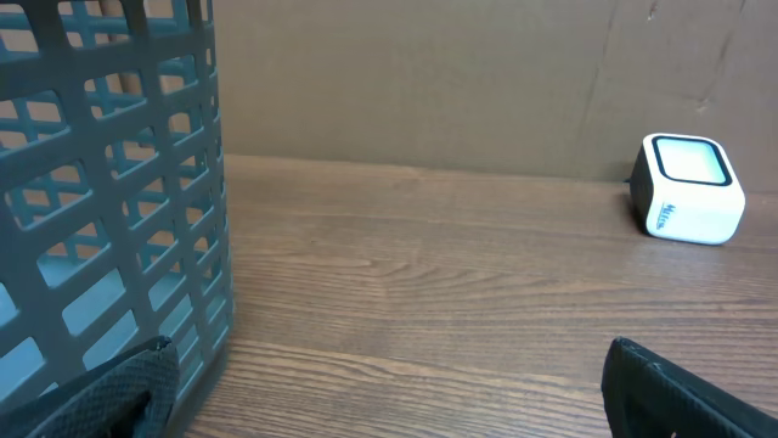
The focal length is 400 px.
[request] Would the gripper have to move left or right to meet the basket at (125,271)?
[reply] left
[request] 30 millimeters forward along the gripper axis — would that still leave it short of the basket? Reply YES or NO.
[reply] YES
